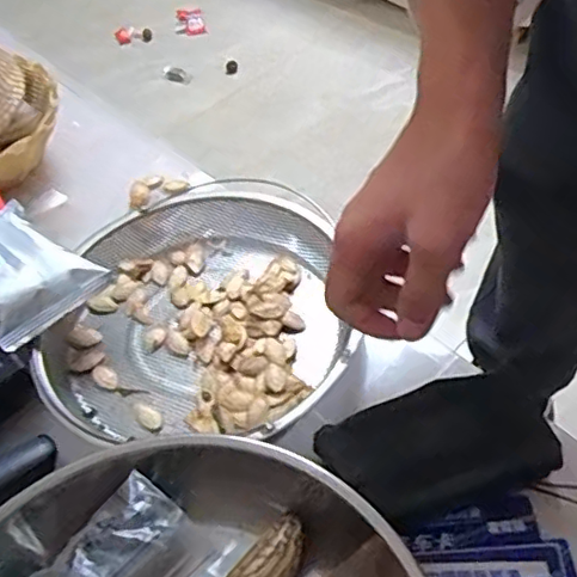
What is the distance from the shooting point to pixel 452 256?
12.41 inches

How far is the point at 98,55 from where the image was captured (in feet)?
5.849

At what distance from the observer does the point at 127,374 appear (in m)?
0.449

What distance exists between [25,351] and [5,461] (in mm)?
69

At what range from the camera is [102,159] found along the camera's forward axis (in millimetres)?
1282

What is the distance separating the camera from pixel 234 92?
146.1cm

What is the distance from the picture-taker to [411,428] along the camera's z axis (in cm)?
37.2

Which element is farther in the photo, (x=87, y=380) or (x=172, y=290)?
(x=172, y=290)

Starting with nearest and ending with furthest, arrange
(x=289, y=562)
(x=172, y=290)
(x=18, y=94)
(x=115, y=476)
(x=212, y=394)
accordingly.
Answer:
(x=289, y=562) < (x=115, y=476) < (x=212, y=394) < (x=172, y=290) < (x=18, y=94)

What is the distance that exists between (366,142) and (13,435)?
3.294 feet

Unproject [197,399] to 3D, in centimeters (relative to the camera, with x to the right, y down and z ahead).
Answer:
(-5.7, 7.0, 43.0)

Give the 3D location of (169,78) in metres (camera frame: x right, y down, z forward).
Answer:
(-0.266, -0.468, 1.497)

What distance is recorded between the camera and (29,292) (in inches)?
16.84

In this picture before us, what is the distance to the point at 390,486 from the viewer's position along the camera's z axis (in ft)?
1.173

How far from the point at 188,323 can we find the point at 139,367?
0.143ft

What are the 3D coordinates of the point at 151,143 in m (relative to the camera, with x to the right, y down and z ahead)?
(-0.270, -0.284, 1.327)

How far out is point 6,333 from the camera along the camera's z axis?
0.419m

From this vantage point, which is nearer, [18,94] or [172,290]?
[172,290]

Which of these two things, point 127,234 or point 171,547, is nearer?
point 171,547

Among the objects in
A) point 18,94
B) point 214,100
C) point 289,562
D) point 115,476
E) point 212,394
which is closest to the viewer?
point 289,562

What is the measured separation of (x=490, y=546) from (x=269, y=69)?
130.6 centimetres

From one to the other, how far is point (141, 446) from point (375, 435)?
0.420 ft

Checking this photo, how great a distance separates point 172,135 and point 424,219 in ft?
3.616
